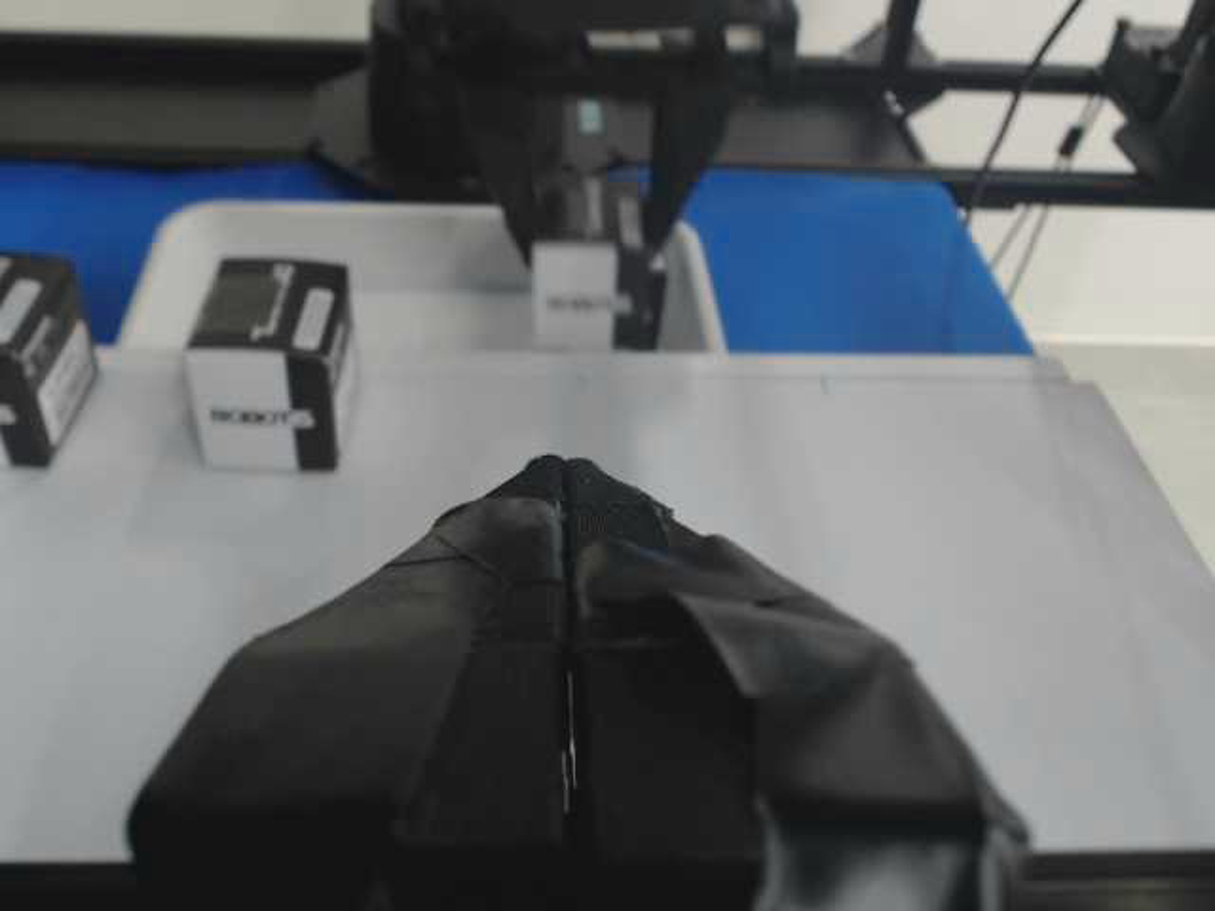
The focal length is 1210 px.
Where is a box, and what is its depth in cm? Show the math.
Location: (272, 350)
Endpoints: (270, 260), (270, 467)
Apparent size = 467 - 260 = 207 px
Physical size ~ 7.4 cm
Distance from the camera = focal length * physical size / apparent size = 1210 * 7.4 / 207 = 43.3 cm
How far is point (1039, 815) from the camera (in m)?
0.34
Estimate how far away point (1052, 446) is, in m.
0.47
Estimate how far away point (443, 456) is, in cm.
44.3
